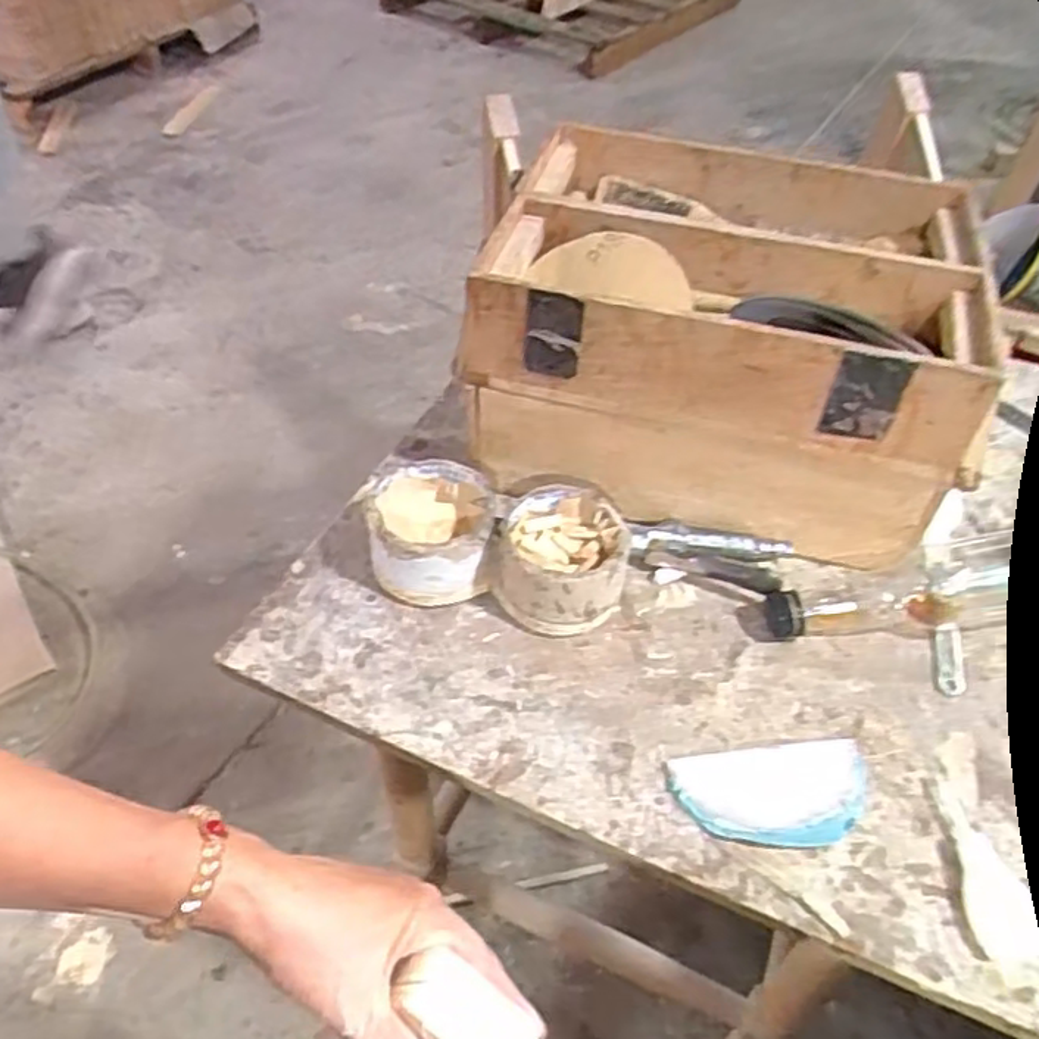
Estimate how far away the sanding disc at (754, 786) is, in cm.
50.8
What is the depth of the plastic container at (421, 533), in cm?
60.2
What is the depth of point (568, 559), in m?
0.561
